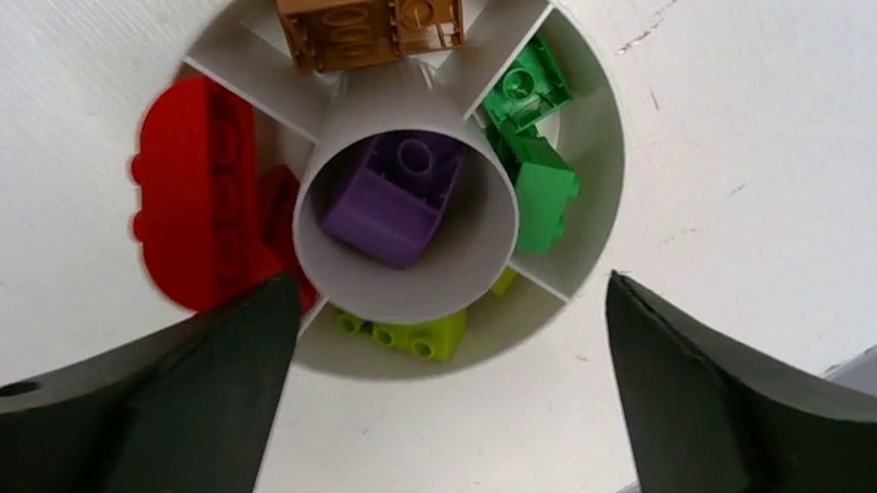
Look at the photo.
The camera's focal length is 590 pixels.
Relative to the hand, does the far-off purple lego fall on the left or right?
Left
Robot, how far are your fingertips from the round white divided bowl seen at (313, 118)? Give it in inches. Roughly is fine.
3 in
